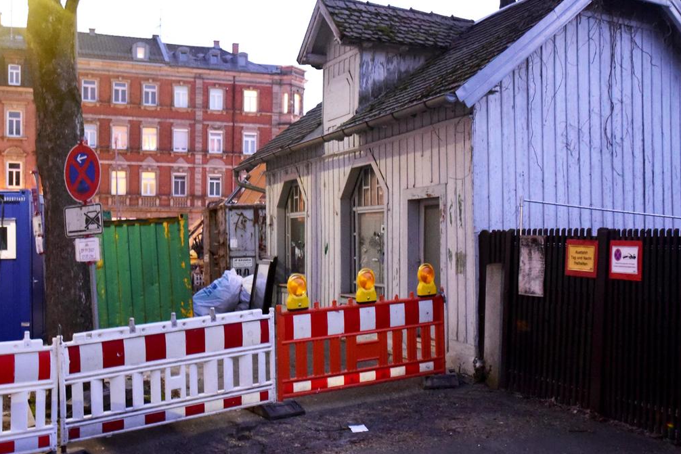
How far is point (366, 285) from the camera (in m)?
8.71
